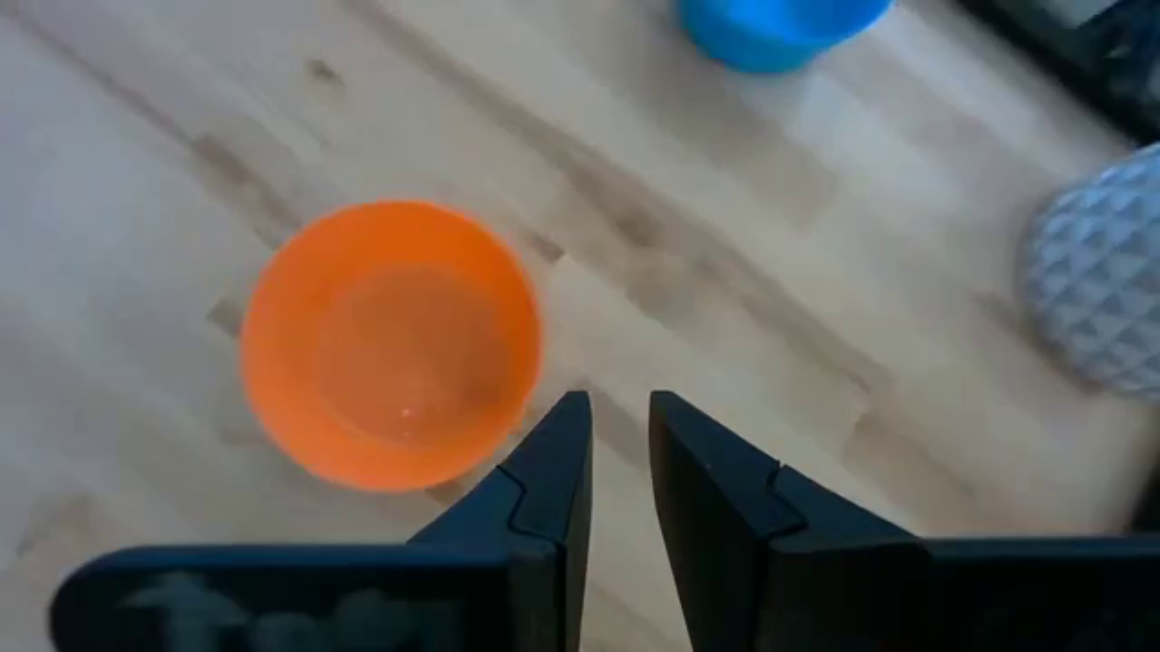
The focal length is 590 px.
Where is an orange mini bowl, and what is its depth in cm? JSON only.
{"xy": [392, 326], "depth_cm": 28.0}
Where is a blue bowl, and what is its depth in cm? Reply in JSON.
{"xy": [763, 35], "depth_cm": 28.5}
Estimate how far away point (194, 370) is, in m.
0.268
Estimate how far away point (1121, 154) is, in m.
0.349
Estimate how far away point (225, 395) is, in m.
0.268
